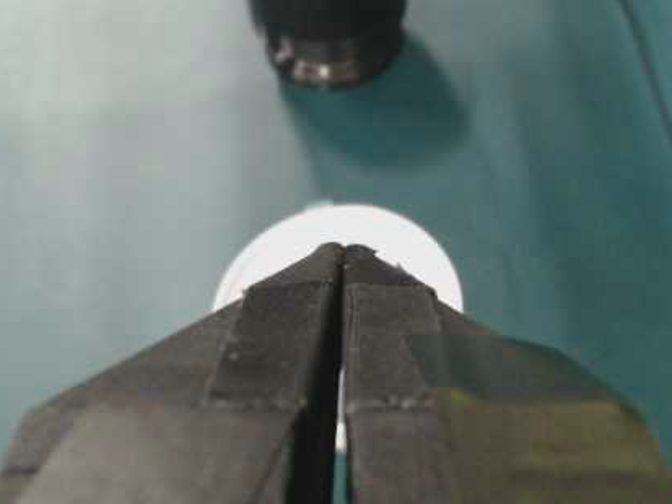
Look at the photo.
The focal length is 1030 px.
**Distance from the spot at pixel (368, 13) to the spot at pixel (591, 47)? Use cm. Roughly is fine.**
11

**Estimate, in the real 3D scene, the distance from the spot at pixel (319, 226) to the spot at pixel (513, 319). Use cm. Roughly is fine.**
9

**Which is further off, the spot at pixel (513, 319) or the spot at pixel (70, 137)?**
spot at pixel (70, 137)

